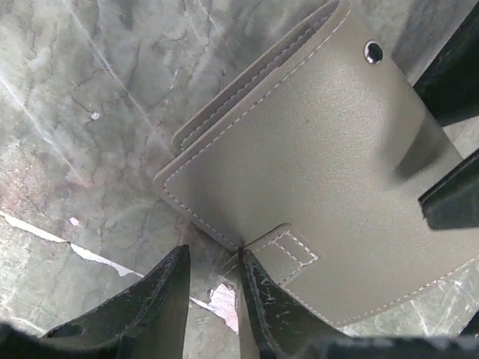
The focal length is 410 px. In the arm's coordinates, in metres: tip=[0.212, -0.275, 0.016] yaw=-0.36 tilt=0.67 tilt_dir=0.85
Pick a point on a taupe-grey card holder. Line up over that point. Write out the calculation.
Taupe-grey card holder: at (316, 148)
Where the gripper would land: (208, 249)
Error right in the picture: about 0.028 m
Error up in the picture: about 0.040 m
Picture right, in the arm's axes = (cos(yaw), sin(yaw)) = (cos(-0.36), sin(-0.36)) = (0.936, -0.352)
Picture up, in the arm's axes = (-sin(yaw), cos(yaw)) = (0.352, 0.936)
Move = error right * picture right + error up * picture up = 0.028 * (0.936, -0.352) + 0.040 * (0.352, 0.936) = (0.040, 0.028) m
Target = tip + move = (0.212, -0.275) + (0.040, 0.028) = (0.252, -0.247) m
Length of the move = sqrt(0.040^2 + 0.028^2) = 0.049 m
Lined up before moving (within 0.02 m)? 0.049 >= 0.02, so no
